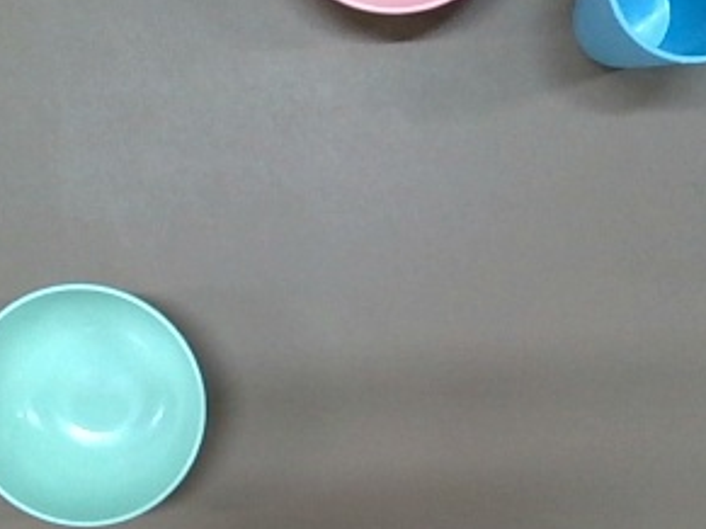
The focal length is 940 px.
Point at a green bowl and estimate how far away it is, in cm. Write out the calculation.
Pixel: (81, 387)
Endpoints: (82, 285), (82, 525)
Span in pixels = 525 − 285 = 240 px
True span ≈ 13.8 cm
Distance from the camera = focal length × true span ÷ span in pixels = 940 × 13.8 ÷ 240 = 54.0 cm
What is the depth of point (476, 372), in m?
0.560
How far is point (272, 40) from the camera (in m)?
0.539
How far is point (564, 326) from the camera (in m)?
0.555
